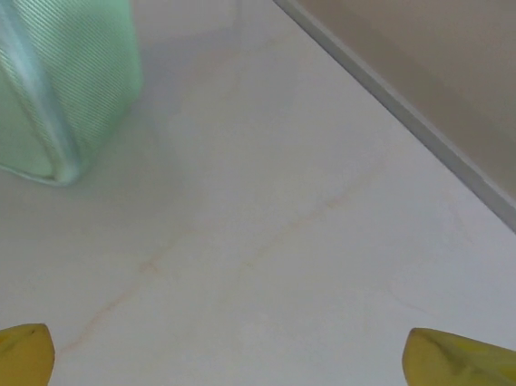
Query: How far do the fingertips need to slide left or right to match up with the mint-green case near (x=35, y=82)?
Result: Left 8.5 cm.
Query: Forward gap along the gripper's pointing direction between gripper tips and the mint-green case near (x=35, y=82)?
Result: About 9.6 cm.
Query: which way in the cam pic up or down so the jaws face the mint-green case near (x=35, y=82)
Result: Up.
